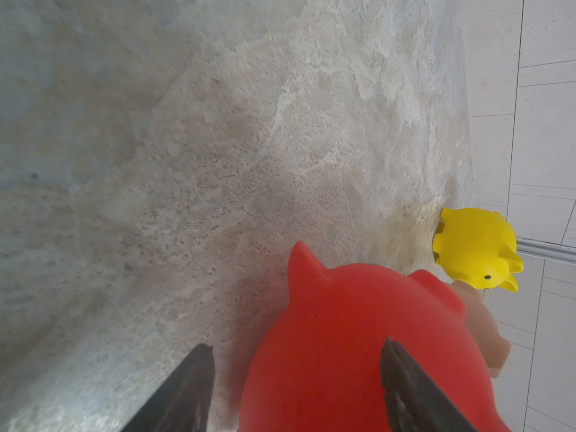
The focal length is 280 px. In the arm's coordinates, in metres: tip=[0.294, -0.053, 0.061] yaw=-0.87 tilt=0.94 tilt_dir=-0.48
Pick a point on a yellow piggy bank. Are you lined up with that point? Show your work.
Yellow piggy bank: pixel (476, 240)
Where the gripper would land, going straight down: (212, 302)
Gap right in the picture ≈ 0.386 m
Gap up in the picture ≈ -0.064 m, after correcting for the viewing angle (in raw pixels, the point is above the landing spot)
Picture right, in the arm's axes = (cos(yaw), sin(yaw)) = (cos(-0.87), sin(-0.87)) = (0.645, -0.764)
Picture up, in the arm's axes = (-sin(yaw), cos(yaw)) = (0.764, 0.645)
Move = gap right × picture right + gap up × picture up = 0.386 × (0.645, -0.764) + (-0.064) × (0.764, 0.645) = (0.200, -0.336) m
Target = tip + move = (0.294, -0.053) + (0.200, -0.336) = (0.494, -0.389) m
Distance to move = √(0.200² + (-0.336)²) = 0.391 m
Lined up (within 0.02 m)? 0.391 ≥ 0.02, so no
